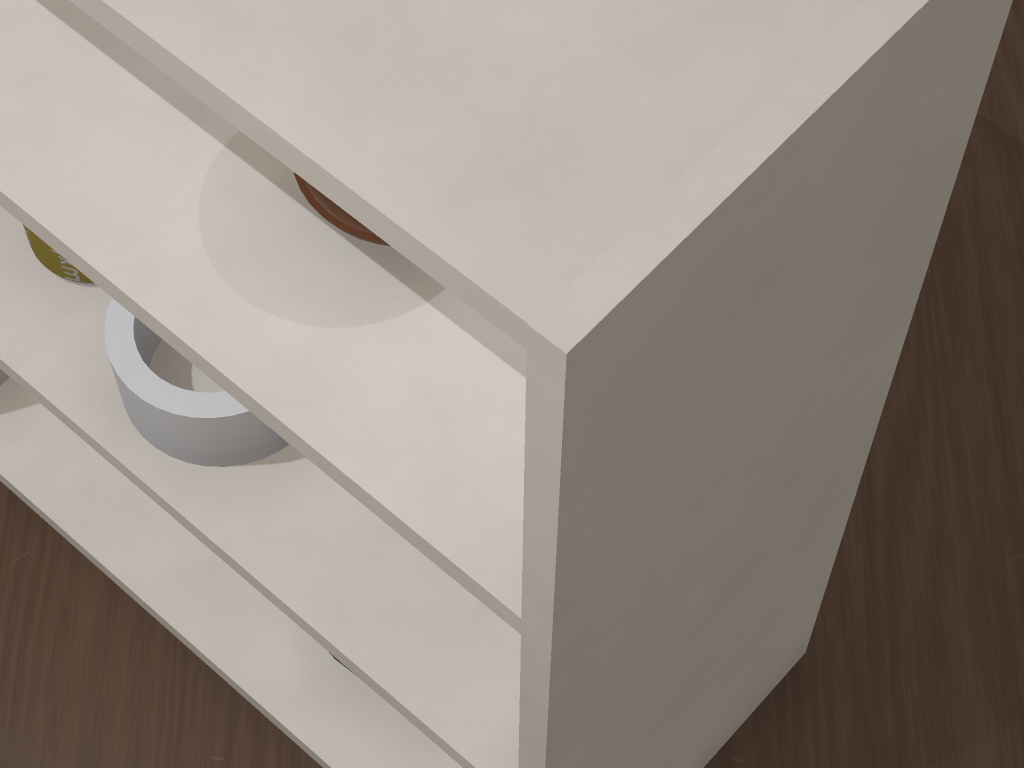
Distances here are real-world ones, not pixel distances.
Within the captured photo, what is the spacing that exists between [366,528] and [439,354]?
0.679 feet

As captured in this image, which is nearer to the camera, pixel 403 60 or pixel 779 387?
pixel 403 60

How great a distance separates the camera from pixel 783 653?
1146 millimetres

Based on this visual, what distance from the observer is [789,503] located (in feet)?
3.030

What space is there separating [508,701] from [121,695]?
1.042ft

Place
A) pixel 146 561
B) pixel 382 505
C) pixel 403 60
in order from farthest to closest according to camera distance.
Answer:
pixel 146 561 → pixel 382 505 → pixel 403 60

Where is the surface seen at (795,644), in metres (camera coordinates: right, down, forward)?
(0.155, 0.142, 1.159)

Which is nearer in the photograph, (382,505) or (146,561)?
(382,505)

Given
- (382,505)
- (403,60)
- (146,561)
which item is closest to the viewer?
(403,60)

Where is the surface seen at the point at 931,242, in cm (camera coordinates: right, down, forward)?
(16.5, -5.6, 83.5)

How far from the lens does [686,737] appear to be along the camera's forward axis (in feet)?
3.514

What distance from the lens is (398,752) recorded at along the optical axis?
3.793ft

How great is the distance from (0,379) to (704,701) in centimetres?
48.2

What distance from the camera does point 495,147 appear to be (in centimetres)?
61.4

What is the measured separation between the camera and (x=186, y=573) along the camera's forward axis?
120.9cm

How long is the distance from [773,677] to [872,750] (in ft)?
0.227

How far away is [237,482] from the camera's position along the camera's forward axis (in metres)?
1.012

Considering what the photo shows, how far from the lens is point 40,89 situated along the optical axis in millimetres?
876

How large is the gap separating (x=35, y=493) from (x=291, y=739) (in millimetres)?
213

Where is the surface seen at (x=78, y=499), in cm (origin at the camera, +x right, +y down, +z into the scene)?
(-25.2, 6.7, 123.2)

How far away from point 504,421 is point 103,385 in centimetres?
31.0

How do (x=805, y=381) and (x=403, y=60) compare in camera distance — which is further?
(x=805, y=381)

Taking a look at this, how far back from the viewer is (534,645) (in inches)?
30.19
